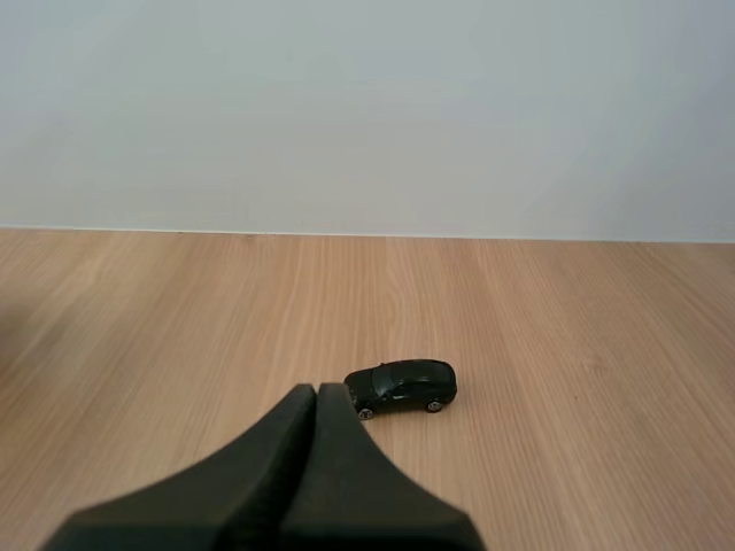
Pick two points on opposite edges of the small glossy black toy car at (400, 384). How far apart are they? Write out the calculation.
True size ≈ 2.7 cm
Edges: (398, 362), (403, 407)
Apparent size = √((403 - 398)² + (407 - 362)²) = 45 px
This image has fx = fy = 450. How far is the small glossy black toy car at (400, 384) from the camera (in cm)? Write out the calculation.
Distance = focal length · true size / apparent size = 450 · 2.7 / 45 = 27.0 cm
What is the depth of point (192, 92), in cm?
35.2
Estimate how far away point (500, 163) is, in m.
0.388
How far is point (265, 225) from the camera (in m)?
0.425
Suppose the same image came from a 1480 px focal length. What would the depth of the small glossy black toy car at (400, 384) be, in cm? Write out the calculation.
Distance = focal length · true size / apparent size = 1480 · 2.7 / 45 = 88.8 cm
